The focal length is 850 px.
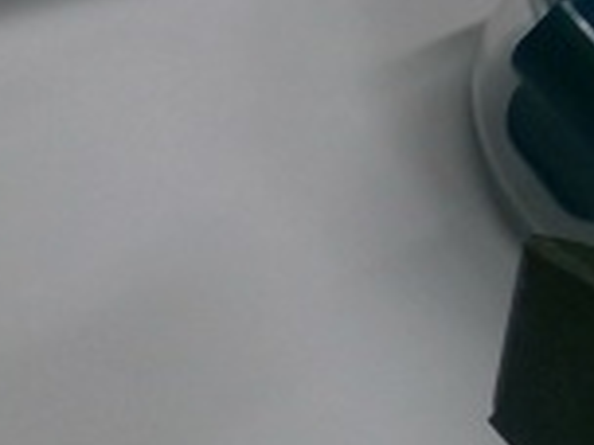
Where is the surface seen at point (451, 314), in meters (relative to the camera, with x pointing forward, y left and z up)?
(0.226, -0.038, -0.024)

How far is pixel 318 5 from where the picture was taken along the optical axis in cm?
27.3

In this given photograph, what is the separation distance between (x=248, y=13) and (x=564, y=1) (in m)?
0.092

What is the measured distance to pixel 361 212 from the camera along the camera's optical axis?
0.234 meters

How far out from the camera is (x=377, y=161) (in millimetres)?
246

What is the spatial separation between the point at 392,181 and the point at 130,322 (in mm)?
91

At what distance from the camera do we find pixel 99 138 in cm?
21.3

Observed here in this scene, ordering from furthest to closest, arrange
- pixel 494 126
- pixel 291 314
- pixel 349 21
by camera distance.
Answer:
pixel 349 21 > pixel 494 126 > pixel 291 314

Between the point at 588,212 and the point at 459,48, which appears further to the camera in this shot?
the point at 459,48

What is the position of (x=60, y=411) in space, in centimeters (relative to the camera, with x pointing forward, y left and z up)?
(16.9, 4.9, -3.9)

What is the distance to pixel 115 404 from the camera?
0.175 metres

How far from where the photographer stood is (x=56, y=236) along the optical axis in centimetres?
19.2

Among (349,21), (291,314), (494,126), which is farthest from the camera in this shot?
(349,21)

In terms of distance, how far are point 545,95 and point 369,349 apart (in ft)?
0.233

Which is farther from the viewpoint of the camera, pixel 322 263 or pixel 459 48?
pixel 459 48

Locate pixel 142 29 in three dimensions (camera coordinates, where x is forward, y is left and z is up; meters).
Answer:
(0.240, 0.044, 0.054)

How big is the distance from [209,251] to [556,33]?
0.091 meters

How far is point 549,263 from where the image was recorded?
10.3 centimetres

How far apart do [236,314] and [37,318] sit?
0.155 feet

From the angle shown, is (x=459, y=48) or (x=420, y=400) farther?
(x=459, y=48)

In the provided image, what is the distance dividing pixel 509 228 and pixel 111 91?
4.61 inches

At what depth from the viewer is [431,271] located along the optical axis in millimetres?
232

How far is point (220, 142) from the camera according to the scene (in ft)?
0.747
